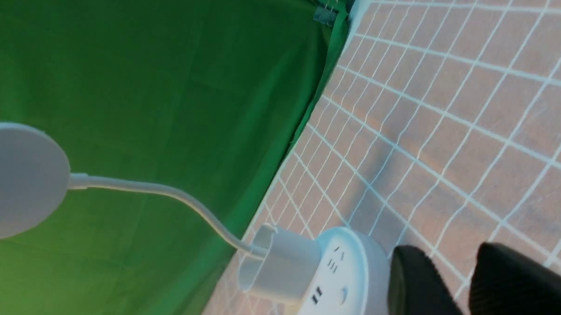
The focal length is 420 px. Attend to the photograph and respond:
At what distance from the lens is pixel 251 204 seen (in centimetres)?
67.1

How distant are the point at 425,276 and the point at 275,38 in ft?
1.826

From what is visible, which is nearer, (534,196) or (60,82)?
(534,196)

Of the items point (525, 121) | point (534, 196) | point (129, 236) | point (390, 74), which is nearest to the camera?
point (534, 196)

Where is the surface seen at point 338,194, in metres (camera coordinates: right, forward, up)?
(0.065, 0.473, -0.042)

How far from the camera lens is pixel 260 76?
624mm

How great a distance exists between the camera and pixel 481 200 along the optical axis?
30.0 cm

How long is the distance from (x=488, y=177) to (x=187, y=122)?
0.434m

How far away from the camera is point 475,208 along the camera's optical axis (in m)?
0.302

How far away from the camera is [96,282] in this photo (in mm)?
668

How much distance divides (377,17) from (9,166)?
1.460 feet

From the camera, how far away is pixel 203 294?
2.287 ft

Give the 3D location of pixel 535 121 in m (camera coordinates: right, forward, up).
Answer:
(0.173, 0.286, 0.024)

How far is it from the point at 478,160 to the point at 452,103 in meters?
0.069

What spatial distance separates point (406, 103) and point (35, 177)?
32.9 centimetres

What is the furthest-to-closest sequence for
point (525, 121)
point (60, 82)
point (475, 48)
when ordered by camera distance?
point (60, 82) > point (475, 48) > point (525, 121)

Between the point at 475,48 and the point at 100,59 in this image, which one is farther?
the point at 100,59

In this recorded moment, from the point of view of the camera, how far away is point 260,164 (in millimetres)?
661

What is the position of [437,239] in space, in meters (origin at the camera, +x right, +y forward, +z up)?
(0.120, 0.322, -0.063)

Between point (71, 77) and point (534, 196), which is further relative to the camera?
point (71, 77)

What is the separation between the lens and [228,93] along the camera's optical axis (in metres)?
0.622

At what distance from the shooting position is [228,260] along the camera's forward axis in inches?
26.99

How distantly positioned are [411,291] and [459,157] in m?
0.274
